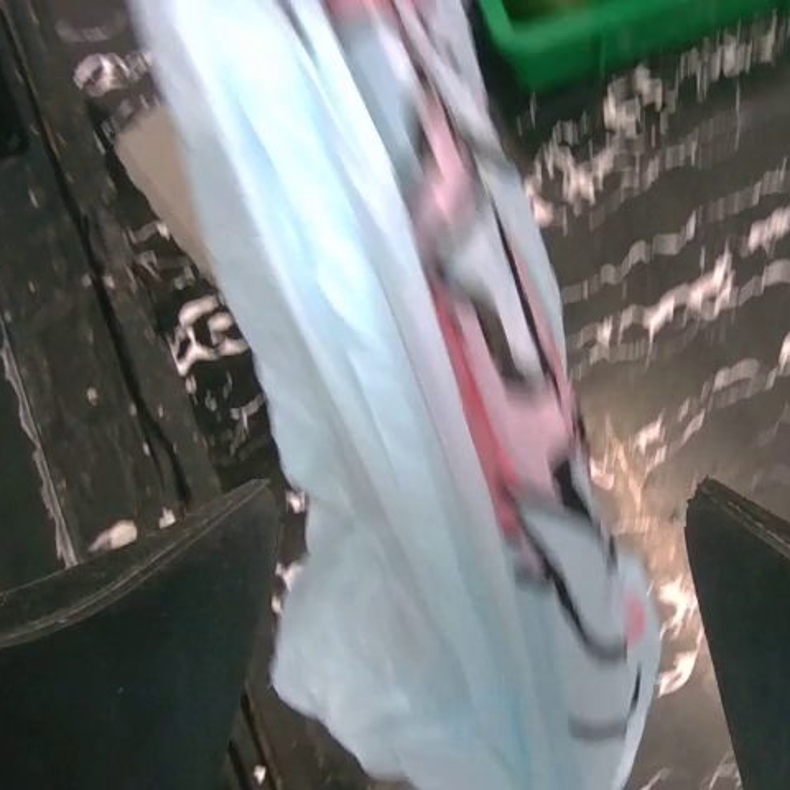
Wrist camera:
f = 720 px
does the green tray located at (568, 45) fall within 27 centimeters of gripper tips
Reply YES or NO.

NO

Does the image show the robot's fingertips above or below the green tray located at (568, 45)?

below

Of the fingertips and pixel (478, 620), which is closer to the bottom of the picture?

pixel (478, 620)

